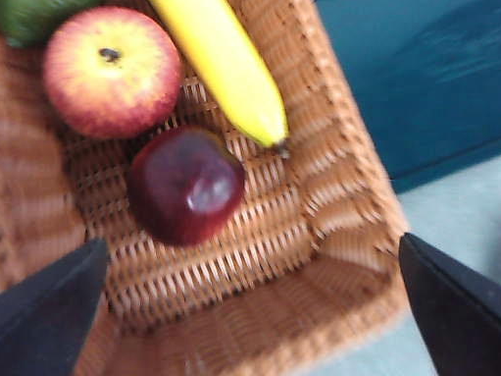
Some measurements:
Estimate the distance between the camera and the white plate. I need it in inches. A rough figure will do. white plate not found
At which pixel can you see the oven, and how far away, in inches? can't see any oven
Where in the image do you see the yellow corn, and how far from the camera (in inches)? not found
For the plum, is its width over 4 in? no
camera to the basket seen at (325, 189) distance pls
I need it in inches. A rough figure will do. 10
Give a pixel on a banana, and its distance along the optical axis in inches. (193, 23), 10 in
